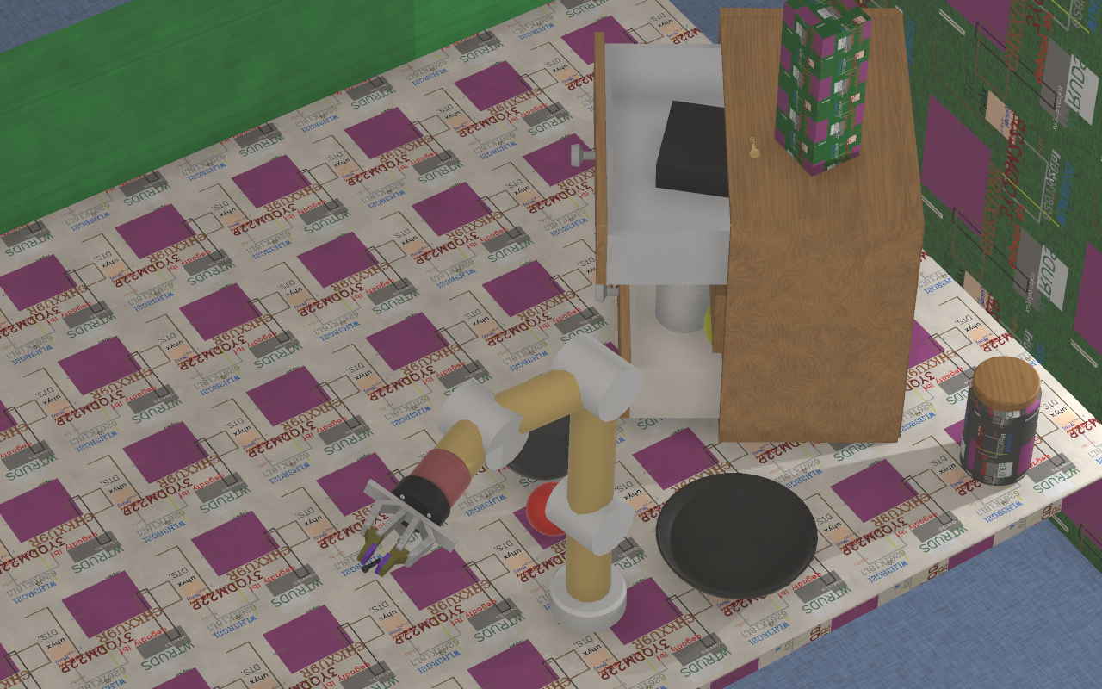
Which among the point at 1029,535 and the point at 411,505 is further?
the point at 1029,535

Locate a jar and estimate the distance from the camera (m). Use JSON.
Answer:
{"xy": [1000, 421], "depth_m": 3.983}

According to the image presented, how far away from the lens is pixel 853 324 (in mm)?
3970

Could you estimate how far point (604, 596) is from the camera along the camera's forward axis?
3.908m

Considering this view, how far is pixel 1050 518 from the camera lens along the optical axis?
16.202 ft

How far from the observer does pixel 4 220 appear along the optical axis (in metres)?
4.345

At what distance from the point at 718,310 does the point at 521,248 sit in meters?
0.433

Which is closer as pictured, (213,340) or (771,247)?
(771,247)

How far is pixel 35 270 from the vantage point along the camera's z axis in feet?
14.149

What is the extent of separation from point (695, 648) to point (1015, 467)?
455mm

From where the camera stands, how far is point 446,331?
4243 mm

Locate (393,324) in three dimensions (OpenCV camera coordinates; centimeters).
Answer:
(-19.4, -2.5, 425.1)

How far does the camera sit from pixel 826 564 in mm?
3988

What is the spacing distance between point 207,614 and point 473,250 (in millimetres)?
661

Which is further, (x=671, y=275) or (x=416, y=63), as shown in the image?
(x=416, y=63)

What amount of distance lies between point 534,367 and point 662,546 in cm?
35.4

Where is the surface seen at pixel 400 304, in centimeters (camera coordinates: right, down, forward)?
(-18.7, -5.0, 427.5)

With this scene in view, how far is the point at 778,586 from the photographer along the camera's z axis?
3.904 meters
